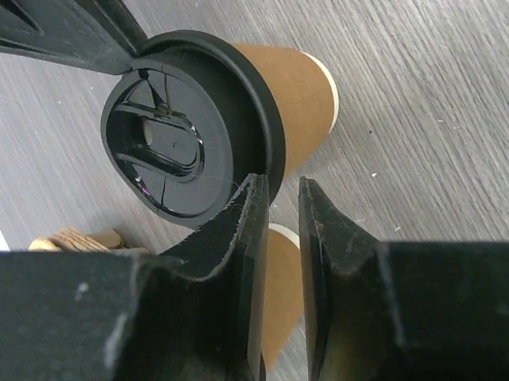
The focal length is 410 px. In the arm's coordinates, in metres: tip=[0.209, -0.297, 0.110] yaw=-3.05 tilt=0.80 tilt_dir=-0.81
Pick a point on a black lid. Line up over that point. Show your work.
Black lid: at (191, 124)
Going straight down, the gripper lands at: (376, 128)
Gap right in the image ~ -0.034 m
Gap up in the image ~ 0.021 m
Image right, in the arm's axes = (cos(yaw), sin(yaw)) = (cos(-3.05), sin(-3.05)) = (-0.996, -0.091)
Image up, in the arm's axes = (-sin(yaw), cos(yaw)) = (0.091, -0.996)
Move = gap right * image right + gap up * image up = -0.034 * (-0.996, -0.091) + 0.021 * (0.091, -0.996) = (0.036, -0.018) m
Goal = tip + move = (0.209, -0.297) + (0.036, -0.018) = (0.245, -0.315) m
Length of the move = sqrt(0.036**2 + (-0.018)**2) = 0.040 m
Already lined up (within 0.02 m)? 0.040 >= 0.02, so no
